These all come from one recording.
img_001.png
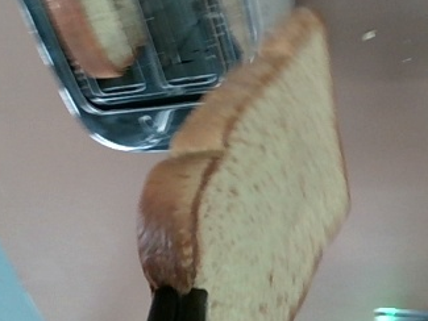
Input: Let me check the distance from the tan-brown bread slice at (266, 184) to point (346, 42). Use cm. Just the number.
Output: 33.7
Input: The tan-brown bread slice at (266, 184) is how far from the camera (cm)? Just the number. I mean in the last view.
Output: 19.0
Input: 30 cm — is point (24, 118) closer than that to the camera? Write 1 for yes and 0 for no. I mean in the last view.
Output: 0
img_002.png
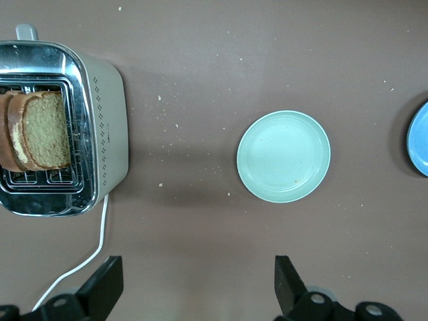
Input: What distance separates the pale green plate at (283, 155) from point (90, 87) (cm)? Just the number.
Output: 38.7
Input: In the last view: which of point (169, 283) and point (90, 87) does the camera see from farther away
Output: point (169, 283)
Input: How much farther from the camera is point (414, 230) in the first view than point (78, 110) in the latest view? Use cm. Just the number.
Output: 25.3
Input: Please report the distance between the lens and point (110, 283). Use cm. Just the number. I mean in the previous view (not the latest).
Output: 82.0
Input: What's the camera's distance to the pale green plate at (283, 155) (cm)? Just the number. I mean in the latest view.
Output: 56.1
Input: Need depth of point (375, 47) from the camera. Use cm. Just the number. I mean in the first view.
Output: 48.2
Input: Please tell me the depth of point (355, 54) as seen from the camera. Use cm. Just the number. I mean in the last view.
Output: 52.0
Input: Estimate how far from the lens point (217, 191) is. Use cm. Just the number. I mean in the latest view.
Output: 58.0
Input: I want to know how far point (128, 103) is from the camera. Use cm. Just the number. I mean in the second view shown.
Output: 52.9
